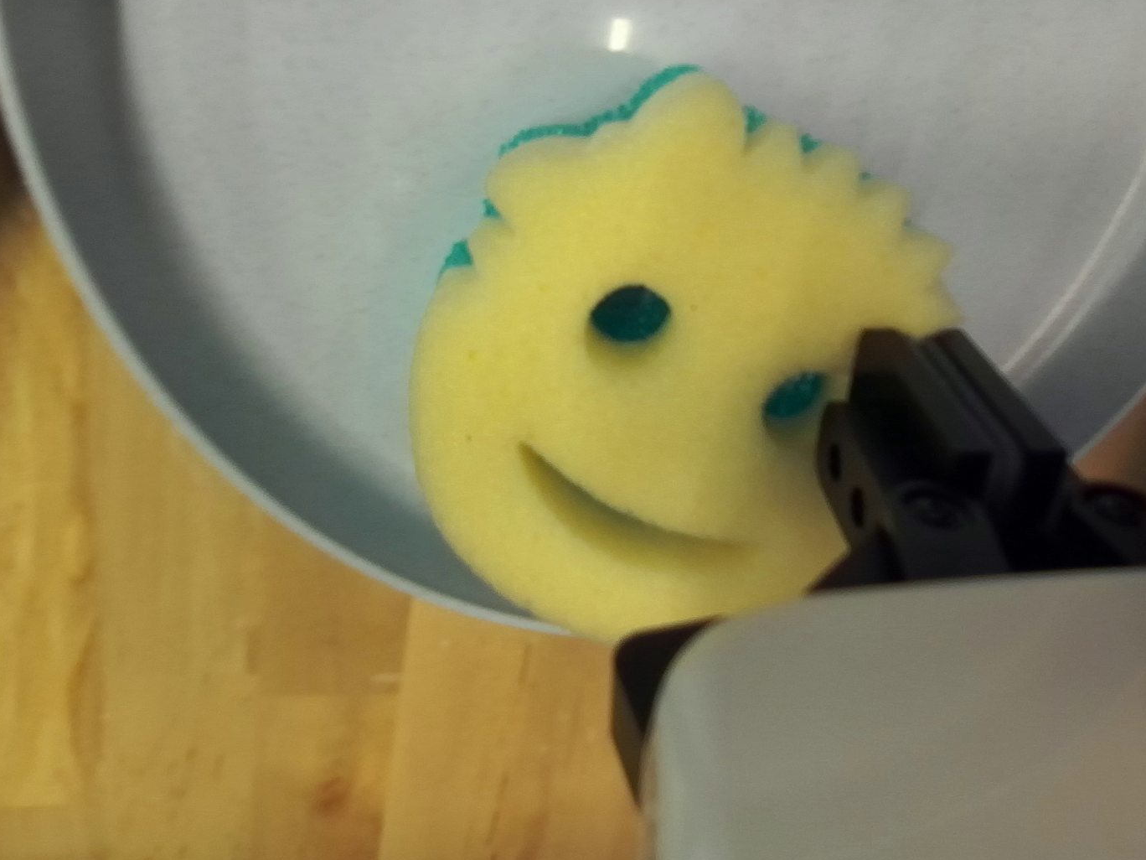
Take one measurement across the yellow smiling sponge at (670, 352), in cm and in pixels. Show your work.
Physical size ≈ 9.6 cm
Endpoints: (539, 616), (784, 126)
Size in the image = sqrt((784 - 539)^2 + (616 - 126)^2) = 548 px
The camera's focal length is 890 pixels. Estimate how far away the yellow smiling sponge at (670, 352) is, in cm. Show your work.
Distance = focal length * physical size / size in the image = 890 * 9.6 / 548 = 15.6 cm
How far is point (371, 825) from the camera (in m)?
0.247
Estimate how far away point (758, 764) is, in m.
0.066
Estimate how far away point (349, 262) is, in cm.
17.6
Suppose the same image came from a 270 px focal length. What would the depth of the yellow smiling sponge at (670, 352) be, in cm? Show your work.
Distance = focal length * physical size / size in the image = 270 * 9.6 / 548 = 4.7 cm
